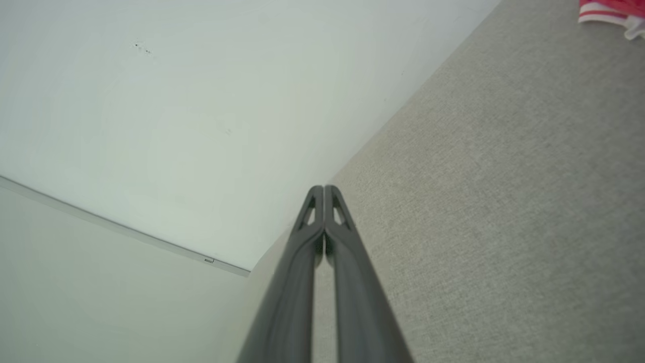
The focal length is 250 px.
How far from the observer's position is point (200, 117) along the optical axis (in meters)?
0.661

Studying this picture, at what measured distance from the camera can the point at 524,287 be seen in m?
0.149

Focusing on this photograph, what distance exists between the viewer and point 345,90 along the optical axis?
0.589m

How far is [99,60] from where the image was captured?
59.0 centimetres

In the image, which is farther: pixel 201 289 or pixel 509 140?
pixel 201 289

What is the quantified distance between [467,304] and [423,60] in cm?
51.9

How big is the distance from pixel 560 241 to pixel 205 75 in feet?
2.241

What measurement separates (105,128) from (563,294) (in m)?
0.993

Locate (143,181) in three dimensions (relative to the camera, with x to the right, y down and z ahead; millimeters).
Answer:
(-601, 8, 823)

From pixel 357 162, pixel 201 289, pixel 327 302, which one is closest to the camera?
pixel 327 302

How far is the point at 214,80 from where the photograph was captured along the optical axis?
1.960ft

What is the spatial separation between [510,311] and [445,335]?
0.049m

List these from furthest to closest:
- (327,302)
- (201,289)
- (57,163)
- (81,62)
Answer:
(201,289) → (57,163) → (81,62) → (327,302)

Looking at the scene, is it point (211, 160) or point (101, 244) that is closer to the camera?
point (211, 160)

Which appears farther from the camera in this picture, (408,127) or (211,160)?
(211,160)

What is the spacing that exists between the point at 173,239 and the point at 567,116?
1184mm

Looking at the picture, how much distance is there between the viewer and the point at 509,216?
0.570 ft

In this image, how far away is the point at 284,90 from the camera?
0.600 m

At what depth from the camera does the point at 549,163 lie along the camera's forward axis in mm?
167

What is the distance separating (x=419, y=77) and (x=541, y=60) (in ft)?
1.216

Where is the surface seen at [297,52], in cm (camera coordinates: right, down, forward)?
(-5.3, -28.4, 54.7)

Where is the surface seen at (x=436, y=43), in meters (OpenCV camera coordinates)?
(0.244, -0.288, 0.514)

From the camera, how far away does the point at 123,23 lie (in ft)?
1.765
